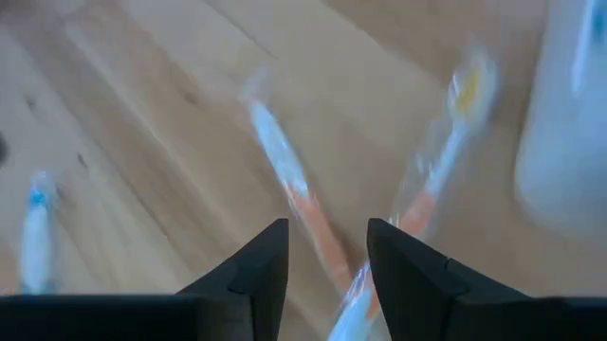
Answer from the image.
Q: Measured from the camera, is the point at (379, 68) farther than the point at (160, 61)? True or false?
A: false
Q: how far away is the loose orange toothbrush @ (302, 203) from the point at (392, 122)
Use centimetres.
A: 6.2 cm
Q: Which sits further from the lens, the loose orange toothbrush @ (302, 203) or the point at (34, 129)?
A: the point at (34, 129)
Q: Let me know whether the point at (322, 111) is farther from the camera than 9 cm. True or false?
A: true
